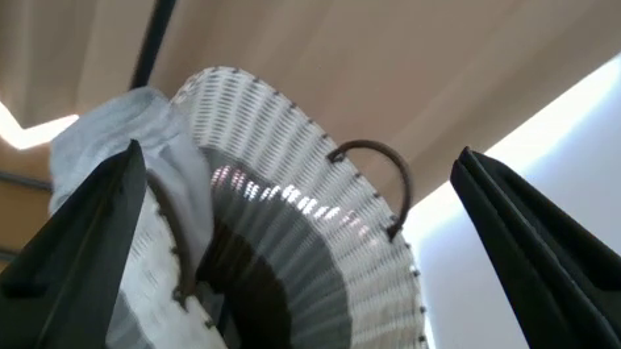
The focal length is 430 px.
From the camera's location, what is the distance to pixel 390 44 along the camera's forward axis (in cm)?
83.0

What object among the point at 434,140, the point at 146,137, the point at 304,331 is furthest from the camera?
the point at 434,140

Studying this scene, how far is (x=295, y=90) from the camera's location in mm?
900

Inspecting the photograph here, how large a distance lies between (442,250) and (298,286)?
43.9 centimetres

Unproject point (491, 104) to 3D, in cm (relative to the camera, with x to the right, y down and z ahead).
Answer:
(37.8, -14.6, 93.8)

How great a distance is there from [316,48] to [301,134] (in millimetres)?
253

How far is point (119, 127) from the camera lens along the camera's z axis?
1.253 ft

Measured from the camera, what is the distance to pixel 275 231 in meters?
0.783

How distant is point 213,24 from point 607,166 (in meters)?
0.764

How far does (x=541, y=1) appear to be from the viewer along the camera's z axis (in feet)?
2.482

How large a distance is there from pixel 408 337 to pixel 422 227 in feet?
2.041

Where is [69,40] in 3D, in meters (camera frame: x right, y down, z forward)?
(-0.439, -0.245, 0.740)

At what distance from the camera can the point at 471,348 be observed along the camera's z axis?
0.940m

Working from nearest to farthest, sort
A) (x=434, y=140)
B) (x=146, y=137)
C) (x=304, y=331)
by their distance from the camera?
(x=146, y=137) → (x=304, y=331) → (x=434, y=140)

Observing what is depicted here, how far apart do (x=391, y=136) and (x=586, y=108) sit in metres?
0.373

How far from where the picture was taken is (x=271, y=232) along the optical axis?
2.589ft

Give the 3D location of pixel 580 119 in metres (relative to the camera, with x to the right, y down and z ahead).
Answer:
(0.518, -0.106, 0.868)

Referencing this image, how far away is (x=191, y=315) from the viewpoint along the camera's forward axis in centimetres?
38.5

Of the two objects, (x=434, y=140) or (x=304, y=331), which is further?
(x=434, y=140)

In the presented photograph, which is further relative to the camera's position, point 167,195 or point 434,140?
point 434,140

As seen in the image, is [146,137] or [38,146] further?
[38,146]

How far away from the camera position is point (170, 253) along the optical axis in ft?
1.304

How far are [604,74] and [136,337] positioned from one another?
0.910 m
